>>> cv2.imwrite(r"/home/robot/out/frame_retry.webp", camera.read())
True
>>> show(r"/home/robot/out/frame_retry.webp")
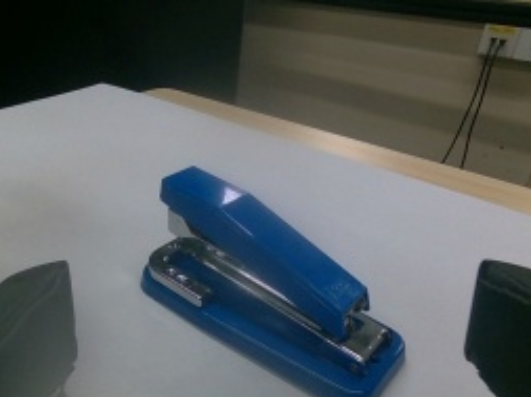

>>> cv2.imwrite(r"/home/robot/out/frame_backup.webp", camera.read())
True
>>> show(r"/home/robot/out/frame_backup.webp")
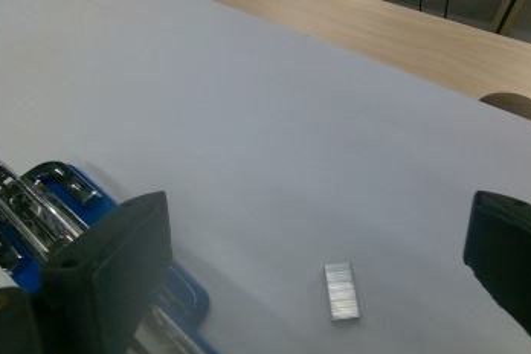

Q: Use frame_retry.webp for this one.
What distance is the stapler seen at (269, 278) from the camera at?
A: 19.9 centimetres.
